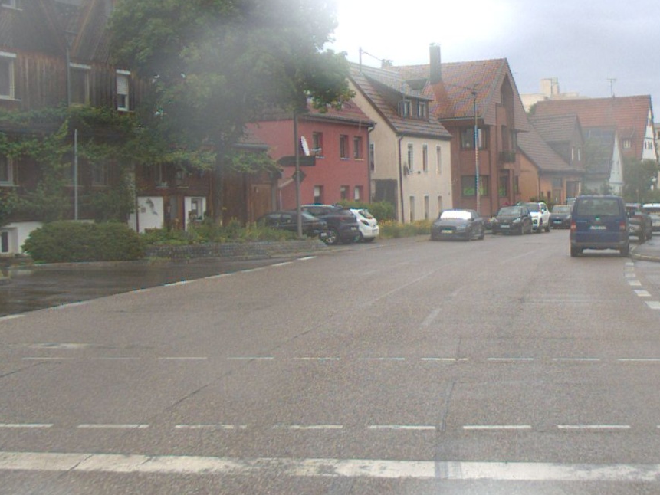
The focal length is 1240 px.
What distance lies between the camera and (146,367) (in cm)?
1272

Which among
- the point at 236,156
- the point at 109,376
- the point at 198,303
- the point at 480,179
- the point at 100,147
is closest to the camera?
the point at 109,376

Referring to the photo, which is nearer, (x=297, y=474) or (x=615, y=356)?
(x=297, y=474)

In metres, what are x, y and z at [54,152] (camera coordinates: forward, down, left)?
(39.22, -2.83, 8.46)

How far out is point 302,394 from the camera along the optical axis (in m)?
10.7

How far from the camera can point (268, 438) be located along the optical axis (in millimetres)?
8624

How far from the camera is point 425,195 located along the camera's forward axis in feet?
231

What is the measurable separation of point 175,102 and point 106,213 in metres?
6.01

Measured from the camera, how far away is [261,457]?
8021 mm

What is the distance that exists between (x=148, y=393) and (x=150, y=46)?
28177 mm

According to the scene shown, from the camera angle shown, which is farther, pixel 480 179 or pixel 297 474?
pixel 480 179

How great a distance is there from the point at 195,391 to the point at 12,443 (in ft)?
8.10

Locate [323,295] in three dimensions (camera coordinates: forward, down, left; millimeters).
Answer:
(23506, 855, 127)

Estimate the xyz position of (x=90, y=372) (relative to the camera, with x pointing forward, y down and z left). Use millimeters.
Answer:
(12325, 1154, 2315)

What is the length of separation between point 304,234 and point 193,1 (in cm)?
905

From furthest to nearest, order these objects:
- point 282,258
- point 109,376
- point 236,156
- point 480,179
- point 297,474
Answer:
point 480,179 → point 236,156 → point 282,258 → point 109,376 → point 297,474

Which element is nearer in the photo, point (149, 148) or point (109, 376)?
point (109, 376)

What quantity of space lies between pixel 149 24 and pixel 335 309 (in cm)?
2042

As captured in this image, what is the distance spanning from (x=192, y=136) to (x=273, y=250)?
4202 millimetres

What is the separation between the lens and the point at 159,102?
129ft

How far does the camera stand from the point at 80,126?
41087 millimetres

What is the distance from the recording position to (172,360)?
13122 millimetres

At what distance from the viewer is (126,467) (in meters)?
7.67
